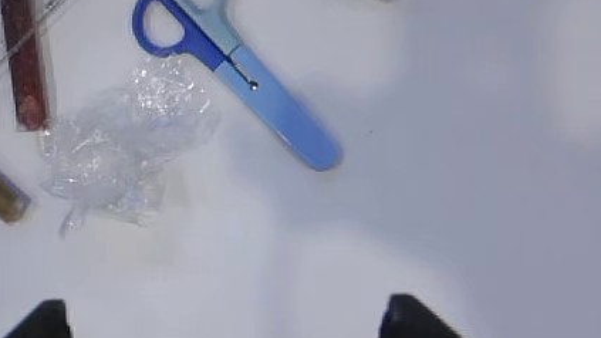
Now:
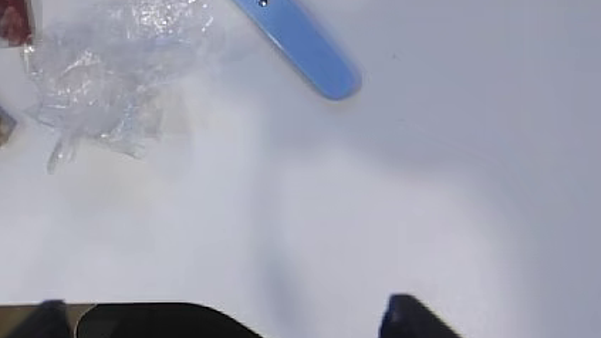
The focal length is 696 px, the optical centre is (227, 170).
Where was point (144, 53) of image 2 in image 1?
[148, 133]
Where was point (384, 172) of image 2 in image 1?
[367, 235]
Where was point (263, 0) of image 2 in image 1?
[254, 85]
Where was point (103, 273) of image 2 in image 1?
out of view
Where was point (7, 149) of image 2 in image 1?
[22, 224]
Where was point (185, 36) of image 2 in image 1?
[184, 117]
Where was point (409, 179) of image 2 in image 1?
[390, 240]
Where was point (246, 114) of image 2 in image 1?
[240, 185]
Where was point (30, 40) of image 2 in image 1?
[46, 124]
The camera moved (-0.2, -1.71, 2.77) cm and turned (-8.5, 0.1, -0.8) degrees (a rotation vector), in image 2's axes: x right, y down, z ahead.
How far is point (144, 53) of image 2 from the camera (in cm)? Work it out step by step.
In image 1: (148, 133)
Lens distortion: small
Corrected for the turn = (148, 133) rotated by (8.5, -0.1, 0.8) degrees = (146, 27)
Disparity in y = 27 - 53 = -26 px
Pixels from centre = 27 - 170 = -143 px
Depth = (focal length * move down - pixels from centre * move ahead) / disparity = (696 * (-1.71) - (-143) * 2.77) / (-26) = (-1190.16 - (-396.11)) / (-26) = -794.05 / (-26) = 30.5 cm
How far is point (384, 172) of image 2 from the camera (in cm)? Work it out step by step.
In image 1: (367, 235)
Lens distortion: small
Corrected for the turn = (367, 235) rotated by (8.5, -0.1, 0.8) degrees = (365, 133)
Disparity in y = 133 - 172 = -39 px
Pixels from centre = 133 - 170 = -37 px
Depth = (focal length * move down - pixels from centre * move ahead) / disparity = (696 * (-1.71) - (-37) * 2.77) / (-39) = (-1190.16 - (-102.49)) / (-39) = -1087.67 / (-39) = 27.9 cm
